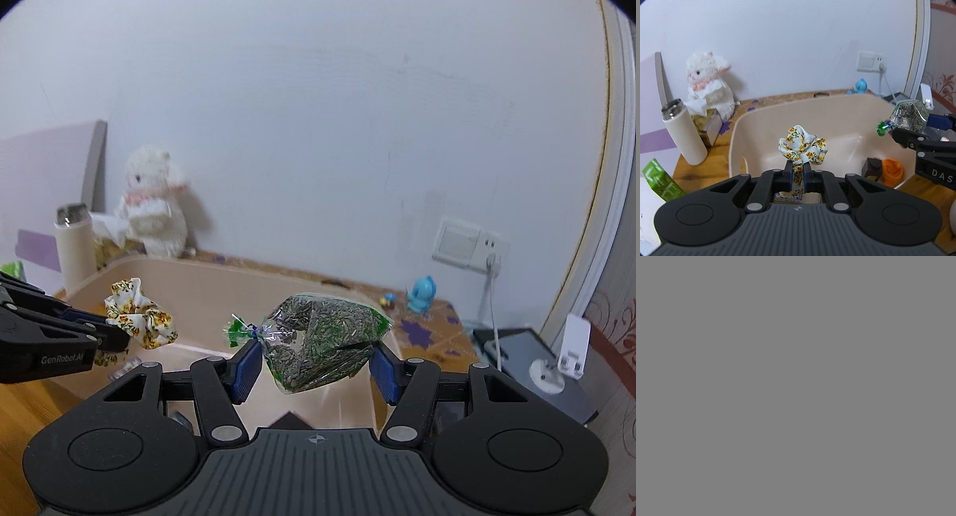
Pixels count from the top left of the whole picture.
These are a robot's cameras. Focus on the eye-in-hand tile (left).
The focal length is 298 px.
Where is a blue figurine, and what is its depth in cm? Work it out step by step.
Pixel: (423, 294)
Edge pixels: (412, 311), (430, 276)
Size in the image = sqrt((430 - 412)^2 + (311 - 276)^2) = 39 px
Physical size ≈ 7.4 cm
Depth = focal length * physical size / size in the image = 298 * 7.4 / 39 = 56.5 cm
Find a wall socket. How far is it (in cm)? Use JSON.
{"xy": [469, 242], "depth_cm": 56.0}
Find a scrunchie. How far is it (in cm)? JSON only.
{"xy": [139, 317], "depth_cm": 19.3}
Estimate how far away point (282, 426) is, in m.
0.231
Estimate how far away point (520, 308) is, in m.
0.613
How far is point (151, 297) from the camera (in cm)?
32.4
